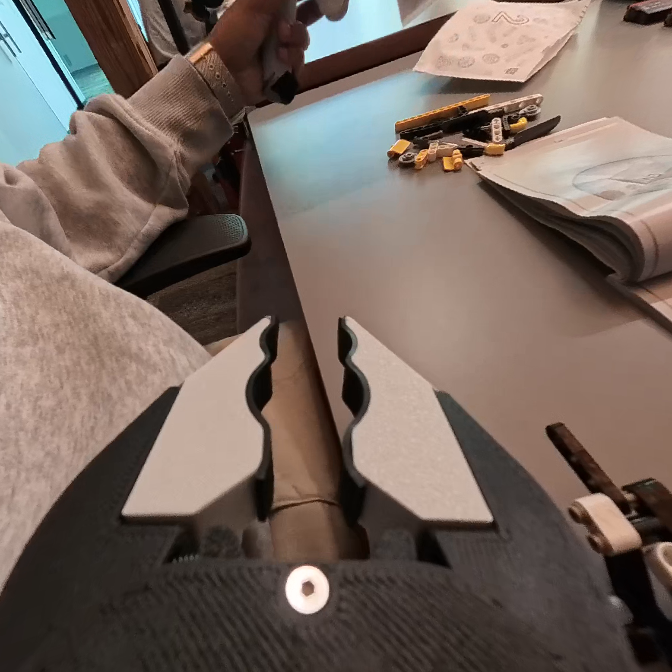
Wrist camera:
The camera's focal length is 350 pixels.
Measured from the camera, the spot at pixel (127,462) is 0.069 meters away.
The spot at pixel (466,477) and the spot at pixel (302,359) differ in depth, and the closer of them is the spot at pixel (466,477).
The camera sees the spot at pixel (277,552) at a depth of 0.152 meters.
The distance from the camera to the spot at pixel (315,44) is 0.667 meters.
